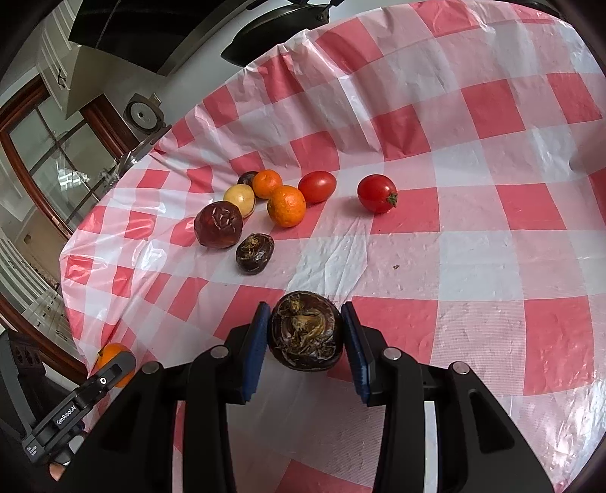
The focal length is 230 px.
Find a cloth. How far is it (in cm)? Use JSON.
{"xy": [478, 105], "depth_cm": 14.1}
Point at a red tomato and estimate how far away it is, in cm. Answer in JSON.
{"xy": [377, 194], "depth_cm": 17.2}
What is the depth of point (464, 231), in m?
0.135
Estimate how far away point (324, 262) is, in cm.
18.1
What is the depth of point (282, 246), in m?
0.221
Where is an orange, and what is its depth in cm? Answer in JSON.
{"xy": [287, 206], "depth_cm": 20.9}
